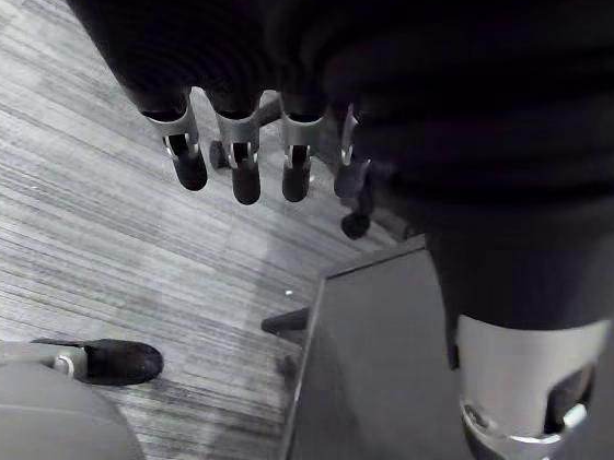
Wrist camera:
Query: Farther one, the grey plank floor at <84, 245> or the spot at pixel <572, 458>?
A) the grey plank floor at <84, 245>
B) the spot at pixel <572, 458>
Result: A) the grey plank floor at <84, 245>
Query: Can you tell how far the spot at pixel <2, 137> is from the camera?
A) 52 cm
B) 94 cm
Result: A) 52 cm
Query: Which is the more faraway one, the spot at pixel <27, 310> or the spot at pixel <317, 363>?
A) the spot at pixel <27, 310>
B) the spot at pixel <317, 363>
Result: A) the spot at pixel <27, 310>
